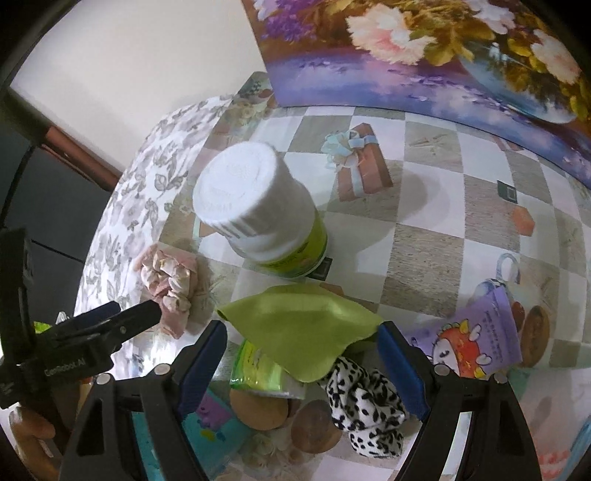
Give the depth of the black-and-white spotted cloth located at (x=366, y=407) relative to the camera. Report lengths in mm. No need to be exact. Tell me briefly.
Approximately 101 millimeters.

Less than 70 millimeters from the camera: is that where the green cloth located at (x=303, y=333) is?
no

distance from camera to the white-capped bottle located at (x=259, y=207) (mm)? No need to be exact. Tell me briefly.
93 millimeters from the camera.

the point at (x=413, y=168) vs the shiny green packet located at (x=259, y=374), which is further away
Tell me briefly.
It's the point at (x=413, y=168).

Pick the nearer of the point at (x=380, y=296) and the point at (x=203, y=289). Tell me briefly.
Should be the point at (x=380, y=296).

